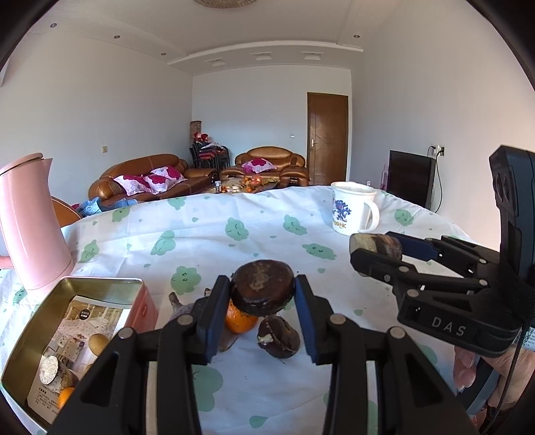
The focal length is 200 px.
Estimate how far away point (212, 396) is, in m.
0.120
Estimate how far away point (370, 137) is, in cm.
274.8
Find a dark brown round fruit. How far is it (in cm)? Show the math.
Pixel: (262, 284)
Opposite edges: (231, 288), (294, 288)
Size in the image = 294 − 231 = 63 px
Actual size ≈ 3.5 cm
Depth = focal length × actual size ÷ size in the image = 200 × 3.5 ÷ 63 = 11.1 cm
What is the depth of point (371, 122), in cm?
261.5
